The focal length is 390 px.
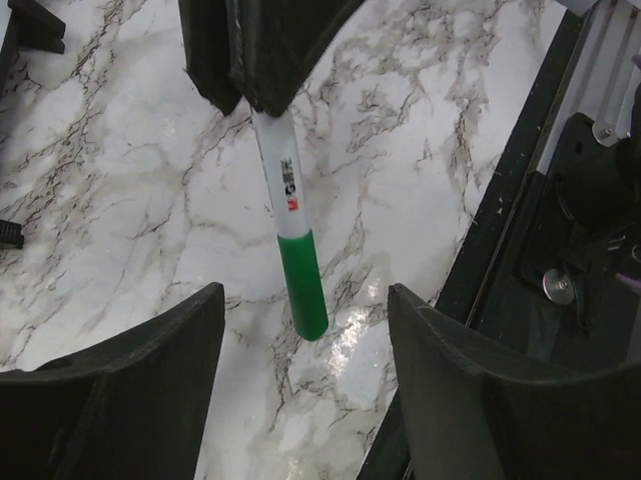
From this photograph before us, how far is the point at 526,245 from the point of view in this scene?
31.6cm

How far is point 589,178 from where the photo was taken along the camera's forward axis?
309 mm

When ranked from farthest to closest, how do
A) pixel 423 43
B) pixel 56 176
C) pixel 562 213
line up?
pixel 423 43, pixel 562 213, pixel 56 176

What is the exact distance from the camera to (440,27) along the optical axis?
14.91 inches

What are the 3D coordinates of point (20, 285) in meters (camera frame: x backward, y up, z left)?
(-0.221, -0.023, 0.173)

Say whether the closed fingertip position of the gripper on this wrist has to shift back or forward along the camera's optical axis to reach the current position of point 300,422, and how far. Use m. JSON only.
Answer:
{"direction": "forward", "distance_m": 0.088}

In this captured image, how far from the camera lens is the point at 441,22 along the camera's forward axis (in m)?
0.38

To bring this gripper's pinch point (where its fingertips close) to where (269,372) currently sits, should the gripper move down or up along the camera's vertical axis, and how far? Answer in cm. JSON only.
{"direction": "down", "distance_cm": 6.0}

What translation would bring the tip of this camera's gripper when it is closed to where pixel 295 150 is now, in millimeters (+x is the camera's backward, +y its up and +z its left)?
(46, 44, 1)

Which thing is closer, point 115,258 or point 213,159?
point 115,258

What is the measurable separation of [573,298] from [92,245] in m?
0.35

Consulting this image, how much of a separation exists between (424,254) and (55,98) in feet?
0.91

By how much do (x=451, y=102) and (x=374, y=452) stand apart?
29.2 cm

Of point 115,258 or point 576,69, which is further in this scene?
point 576,69

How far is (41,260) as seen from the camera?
8.98 inches

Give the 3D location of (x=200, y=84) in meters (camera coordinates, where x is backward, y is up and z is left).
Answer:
(-0.089, 0.037, 0.028)

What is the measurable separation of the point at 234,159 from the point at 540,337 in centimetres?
26.5

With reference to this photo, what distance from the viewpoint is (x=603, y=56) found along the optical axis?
1.415 ft

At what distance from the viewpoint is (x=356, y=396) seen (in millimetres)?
251

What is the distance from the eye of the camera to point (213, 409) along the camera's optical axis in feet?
0.75

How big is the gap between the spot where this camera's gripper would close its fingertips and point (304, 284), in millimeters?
26

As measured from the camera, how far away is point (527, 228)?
0.33 meters

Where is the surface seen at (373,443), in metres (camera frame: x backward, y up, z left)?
(-0.245, -0.125, -0.031)

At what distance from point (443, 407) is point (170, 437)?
0.217 ft

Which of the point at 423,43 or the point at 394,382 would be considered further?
the point at 423,43

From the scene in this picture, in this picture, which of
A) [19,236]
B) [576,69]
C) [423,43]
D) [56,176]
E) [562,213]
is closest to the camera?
[19,236]

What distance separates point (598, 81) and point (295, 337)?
424mm
